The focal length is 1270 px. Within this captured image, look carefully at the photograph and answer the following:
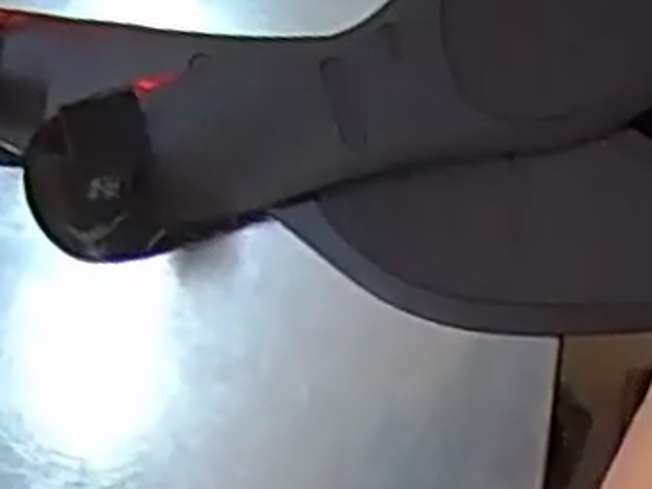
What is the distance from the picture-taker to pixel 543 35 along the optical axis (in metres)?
0.36

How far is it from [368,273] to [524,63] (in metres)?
0.07

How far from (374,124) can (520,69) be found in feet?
0.15

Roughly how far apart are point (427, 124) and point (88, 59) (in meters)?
0.10

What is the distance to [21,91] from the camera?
0.37 meters

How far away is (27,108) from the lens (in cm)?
37.0

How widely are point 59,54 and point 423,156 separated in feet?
0.36

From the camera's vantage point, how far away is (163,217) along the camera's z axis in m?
0.35

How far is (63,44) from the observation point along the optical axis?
37.2 centimetres

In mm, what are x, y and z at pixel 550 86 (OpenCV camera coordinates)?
(63, -45, 355)

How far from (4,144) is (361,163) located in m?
0.10

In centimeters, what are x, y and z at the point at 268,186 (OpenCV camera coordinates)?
(-1.6, -1.6, 35.1)

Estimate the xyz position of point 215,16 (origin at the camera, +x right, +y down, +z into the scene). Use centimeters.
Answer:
(-3.2, -6.7, 37.2)

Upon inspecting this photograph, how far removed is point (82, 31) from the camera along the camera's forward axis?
372 millimetres

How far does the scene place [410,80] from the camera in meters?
0.35

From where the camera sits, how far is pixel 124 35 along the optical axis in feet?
1.22

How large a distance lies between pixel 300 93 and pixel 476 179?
5.5 cm

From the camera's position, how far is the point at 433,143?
35.2 cm
